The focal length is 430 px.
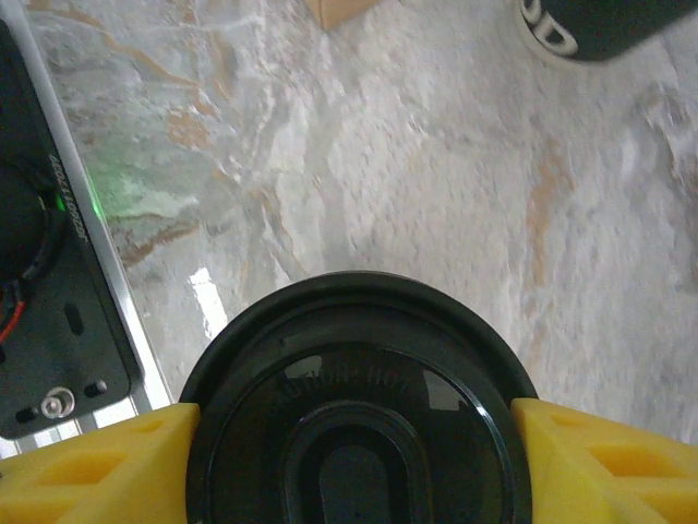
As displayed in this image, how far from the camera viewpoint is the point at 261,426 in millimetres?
87

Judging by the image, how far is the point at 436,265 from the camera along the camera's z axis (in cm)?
20.8

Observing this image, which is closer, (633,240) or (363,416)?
(363,416)

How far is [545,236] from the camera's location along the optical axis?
20.7cm

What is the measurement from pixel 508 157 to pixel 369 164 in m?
0.07

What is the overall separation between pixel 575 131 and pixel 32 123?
262 mm

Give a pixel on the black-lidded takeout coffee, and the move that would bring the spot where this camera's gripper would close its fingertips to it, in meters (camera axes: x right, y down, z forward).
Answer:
(353,383), offset (0.000, -0.011, -0.007)

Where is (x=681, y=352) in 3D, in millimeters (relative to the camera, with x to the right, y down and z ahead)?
(163, 44, 208)

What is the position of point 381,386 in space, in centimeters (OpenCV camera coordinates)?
(0.6, 2.5, 8.6)

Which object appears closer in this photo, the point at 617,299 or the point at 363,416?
the point at 363,416

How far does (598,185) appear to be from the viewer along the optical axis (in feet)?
0.68

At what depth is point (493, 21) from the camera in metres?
0.21

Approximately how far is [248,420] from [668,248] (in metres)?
0.22

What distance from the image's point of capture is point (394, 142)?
20.7 cm

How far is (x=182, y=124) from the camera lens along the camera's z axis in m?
0.21

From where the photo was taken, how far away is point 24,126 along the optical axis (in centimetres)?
20.1

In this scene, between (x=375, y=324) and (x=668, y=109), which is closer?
(x=375, y=324)

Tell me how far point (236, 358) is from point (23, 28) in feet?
0.72
